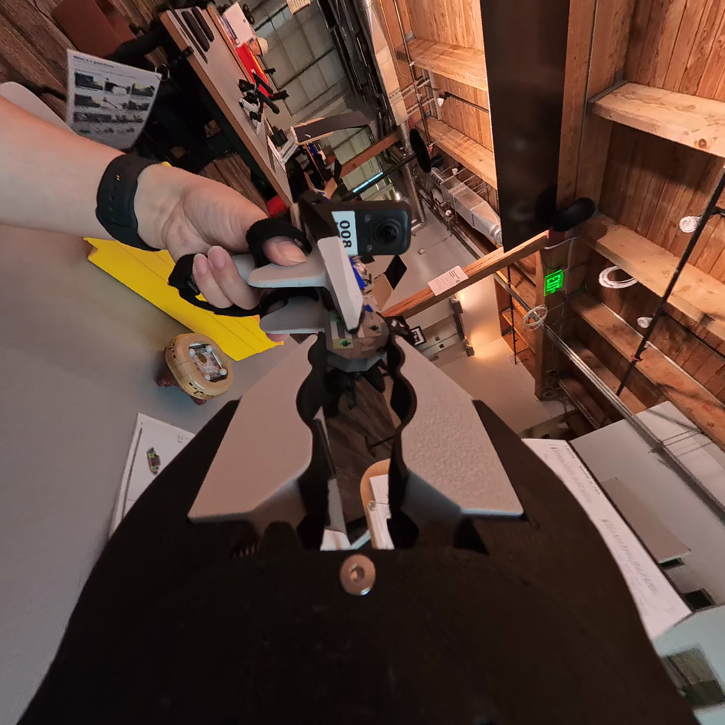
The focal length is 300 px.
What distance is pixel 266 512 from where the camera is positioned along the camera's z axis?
64mm

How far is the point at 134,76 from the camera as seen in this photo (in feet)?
3.553

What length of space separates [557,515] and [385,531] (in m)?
0.469

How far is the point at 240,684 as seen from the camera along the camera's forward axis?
40mm

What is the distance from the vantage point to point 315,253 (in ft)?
0.621

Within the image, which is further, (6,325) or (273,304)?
(6,325)

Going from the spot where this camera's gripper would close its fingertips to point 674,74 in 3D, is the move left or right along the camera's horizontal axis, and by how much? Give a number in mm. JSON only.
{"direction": "right", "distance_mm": 2199}

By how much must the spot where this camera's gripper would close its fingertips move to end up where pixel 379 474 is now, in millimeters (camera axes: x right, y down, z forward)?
(31, 211, 386)

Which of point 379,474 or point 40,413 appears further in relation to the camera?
point 379,474

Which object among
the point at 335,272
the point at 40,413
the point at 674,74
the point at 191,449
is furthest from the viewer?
the point at 674,74

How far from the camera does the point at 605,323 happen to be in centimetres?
398.6

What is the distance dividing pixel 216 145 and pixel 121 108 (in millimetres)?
346

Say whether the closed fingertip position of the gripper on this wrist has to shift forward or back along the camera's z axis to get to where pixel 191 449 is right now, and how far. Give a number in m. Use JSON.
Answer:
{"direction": "back", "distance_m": 0.075}

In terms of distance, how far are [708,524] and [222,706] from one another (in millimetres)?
5023

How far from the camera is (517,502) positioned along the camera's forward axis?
0.065 m

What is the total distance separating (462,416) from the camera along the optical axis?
8.7 centimetres

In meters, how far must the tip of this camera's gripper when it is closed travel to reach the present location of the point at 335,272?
0.039

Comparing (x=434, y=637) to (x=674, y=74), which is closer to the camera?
(x=434, y=637)

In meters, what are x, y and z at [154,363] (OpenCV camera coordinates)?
(-0.283, 0.001, 0.414)

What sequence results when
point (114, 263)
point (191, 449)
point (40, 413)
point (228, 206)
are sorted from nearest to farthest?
1. point (191, 449)
2. point (228, 206)
3. point (40, 413)
4. point (114, 263)

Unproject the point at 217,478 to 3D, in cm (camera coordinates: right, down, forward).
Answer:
(-3.3, 2.7, 7.0)

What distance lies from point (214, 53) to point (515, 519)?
231.6 cm

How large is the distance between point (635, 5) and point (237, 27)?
3343 millimetres

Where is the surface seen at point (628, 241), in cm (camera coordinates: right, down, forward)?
(268.0, -122.5, 306.9)

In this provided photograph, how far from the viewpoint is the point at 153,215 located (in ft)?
0.720

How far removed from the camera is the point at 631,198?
2.928 metres

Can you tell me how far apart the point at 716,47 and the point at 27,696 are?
364.3 centimetres
